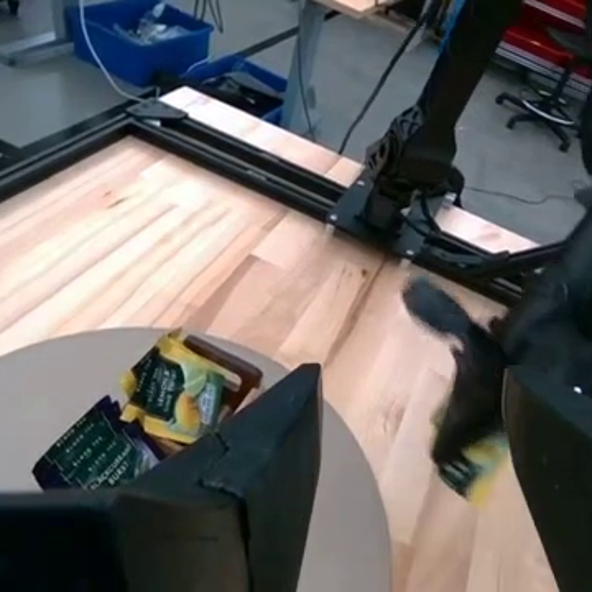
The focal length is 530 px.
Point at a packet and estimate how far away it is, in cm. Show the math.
Pixel: (175, 380)
Edge pixels: (143, 425), (207, 361)
Span in pixels = sqrt((207 - 143)^2 + (425 - 361)^2) = 91 px
Actual span ≈ 6.7 cm
Depth = focal length * actual span / span in pixels = 530 * 6.7 / 91 = 39.0 cm
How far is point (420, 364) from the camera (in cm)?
57.5
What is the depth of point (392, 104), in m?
3.344
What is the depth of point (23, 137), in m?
2.050
